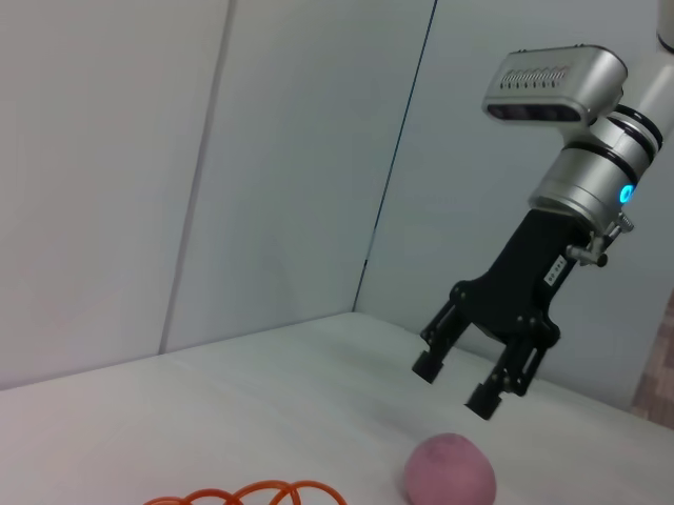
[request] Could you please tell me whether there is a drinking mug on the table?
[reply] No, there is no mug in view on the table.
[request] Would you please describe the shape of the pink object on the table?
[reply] Round, like a ball
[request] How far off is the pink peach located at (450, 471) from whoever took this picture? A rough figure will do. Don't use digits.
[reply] Forty-three centimetres
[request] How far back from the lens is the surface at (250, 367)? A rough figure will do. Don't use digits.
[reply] Sixty-three centimetres
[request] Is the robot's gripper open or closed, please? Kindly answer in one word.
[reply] Open
